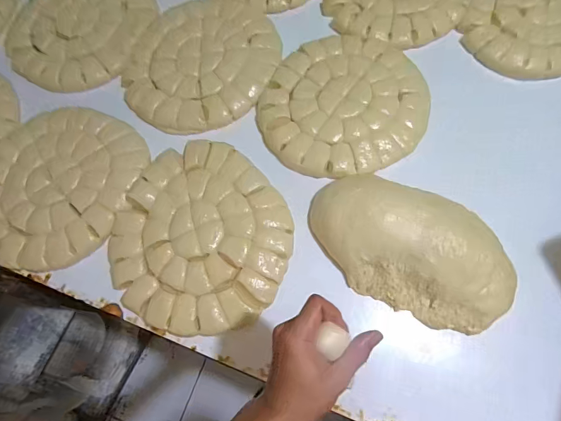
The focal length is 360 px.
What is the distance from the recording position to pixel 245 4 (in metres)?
0.758

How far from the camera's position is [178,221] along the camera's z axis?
2.020ft

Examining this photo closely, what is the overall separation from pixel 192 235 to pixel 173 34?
1.420 ft

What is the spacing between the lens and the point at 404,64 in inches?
28.06

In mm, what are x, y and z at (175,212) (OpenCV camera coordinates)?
(-182, 3, 620)

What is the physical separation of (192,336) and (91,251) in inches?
9.11

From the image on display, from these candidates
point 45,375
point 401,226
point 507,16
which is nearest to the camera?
point 401,226

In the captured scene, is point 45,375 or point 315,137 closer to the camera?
point 315,137

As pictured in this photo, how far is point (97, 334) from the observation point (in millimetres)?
1302

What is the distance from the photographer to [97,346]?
1.312 m

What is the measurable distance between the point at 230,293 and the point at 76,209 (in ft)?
0.992

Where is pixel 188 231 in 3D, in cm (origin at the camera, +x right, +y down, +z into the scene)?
(-15.6, 3.5, 60.9)

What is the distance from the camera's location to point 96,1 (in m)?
0.759

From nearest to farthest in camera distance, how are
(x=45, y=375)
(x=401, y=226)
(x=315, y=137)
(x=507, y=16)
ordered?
(x=401, y=226), (x=315, y=137), (x=507, y=16), (x=45, y=375)

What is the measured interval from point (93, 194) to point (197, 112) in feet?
0.784

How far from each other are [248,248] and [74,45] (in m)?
0.552

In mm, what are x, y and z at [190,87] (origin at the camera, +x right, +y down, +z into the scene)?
(-175, -240, 699)

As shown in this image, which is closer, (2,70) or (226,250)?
(226,250)

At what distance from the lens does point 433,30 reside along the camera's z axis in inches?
29.02

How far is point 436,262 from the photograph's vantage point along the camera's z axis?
1.844ft

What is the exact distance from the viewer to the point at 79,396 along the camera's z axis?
4.237 ft

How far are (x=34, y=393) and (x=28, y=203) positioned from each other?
90.3 cm
